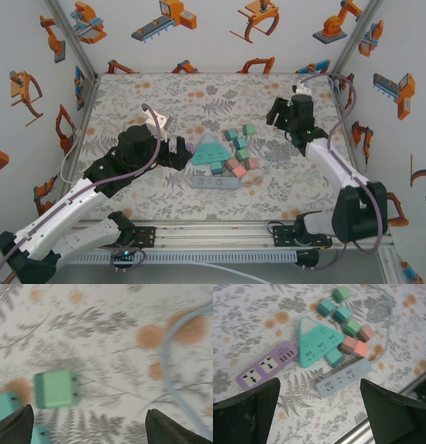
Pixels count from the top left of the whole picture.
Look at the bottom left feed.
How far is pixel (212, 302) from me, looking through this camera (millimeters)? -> 294 mm
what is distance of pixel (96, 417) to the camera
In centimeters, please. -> 30.2 cm
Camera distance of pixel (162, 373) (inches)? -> 11.5 in
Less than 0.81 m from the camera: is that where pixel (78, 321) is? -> Yes
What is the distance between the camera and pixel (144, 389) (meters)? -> 0.295 m
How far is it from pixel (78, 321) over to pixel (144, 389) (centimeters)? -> 11.5 cm
